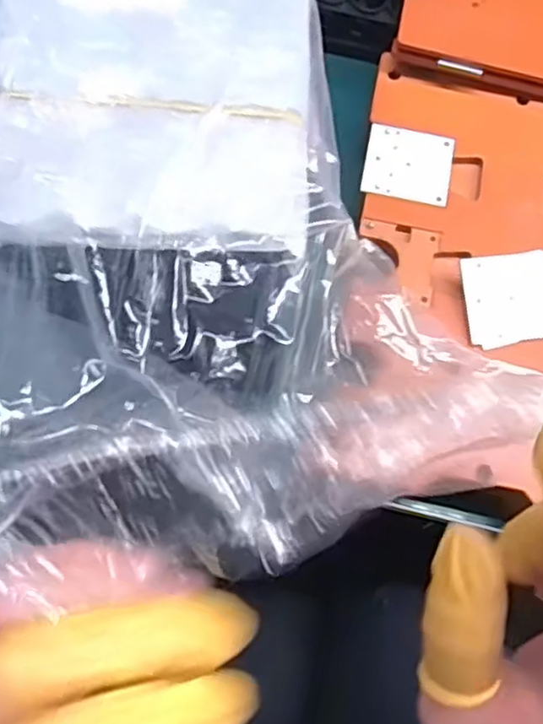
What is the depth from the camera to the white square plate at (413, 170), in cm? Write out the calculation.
Edges: (365, 156), (451, 173)
Actual span across the line of sight: about 4.9 cm
Span in pixels = sqrt((451 - 365)^2 + (173 - 156)^2) = 88 px
Focal length: about 670 px
Depth = focal length * actual span / span in pixels = 670 * 4.9 / 88 = 37.3 cm
